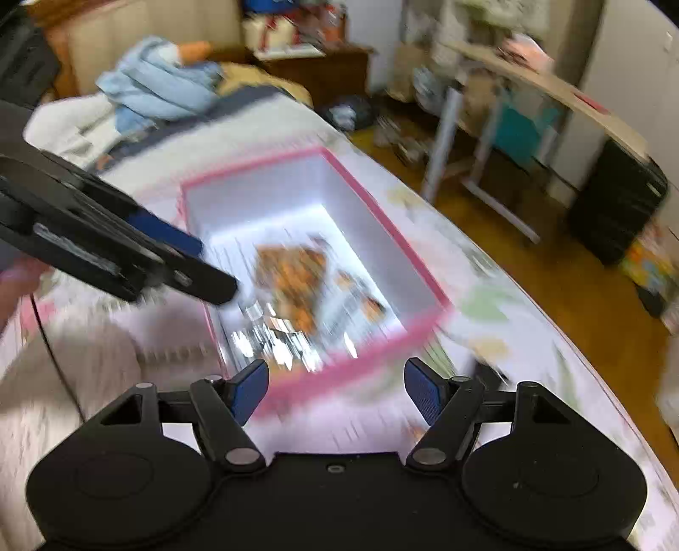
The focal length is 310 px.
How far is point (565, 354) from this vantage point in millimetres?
373

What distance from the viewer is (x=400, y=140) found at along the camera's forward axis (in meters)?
1.396

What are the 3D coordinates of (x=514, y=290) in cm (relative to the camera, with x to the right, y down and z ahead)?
(27.6, -0.5, 43.3)

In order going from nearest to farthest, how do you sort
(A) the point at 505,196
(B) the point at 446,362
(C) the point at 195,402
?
(C) the point at 195,402 → (B) the point at 446,362 → (A) the point at 505,196

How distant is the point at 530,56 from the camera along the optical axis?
575 mm

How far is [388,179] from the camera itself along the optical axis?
1.861ft

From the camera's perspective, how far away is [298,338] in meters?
0.349

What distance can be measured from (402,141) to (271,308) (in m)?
1.321

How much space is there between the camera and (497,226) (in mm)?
1151

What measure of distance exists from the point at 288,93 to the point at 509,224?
98.9cm

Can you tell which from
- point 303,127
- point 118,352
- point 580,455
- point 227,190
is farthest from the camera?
point 303,127

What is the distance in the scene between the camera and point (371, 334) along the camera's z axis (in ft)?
1.161

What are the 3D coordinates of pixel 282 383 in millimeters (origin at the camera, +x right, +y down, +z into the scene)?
(-42, 71, 244)

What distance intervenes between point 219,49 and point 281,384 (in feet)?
3.935

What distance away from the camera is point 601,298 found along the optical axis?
98.3 cm

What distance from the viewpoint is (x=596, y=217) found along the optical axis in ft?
3.288

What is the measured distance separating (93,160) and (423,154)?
1319 mm

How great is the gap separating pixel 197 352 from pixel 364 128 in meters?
1.013

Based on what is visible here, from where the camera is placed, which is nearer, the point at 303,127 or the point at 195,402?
the point at 195,402

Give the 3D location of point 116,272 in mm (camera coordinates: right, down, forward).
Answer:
(-82, -8, 98)

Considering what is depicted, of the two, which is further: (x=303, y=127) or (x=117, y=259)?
(x=303, y=127)

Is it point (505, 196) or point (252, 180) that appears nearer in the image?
point (252, 180)

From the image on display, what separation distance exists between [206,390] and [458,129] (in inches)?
63.93
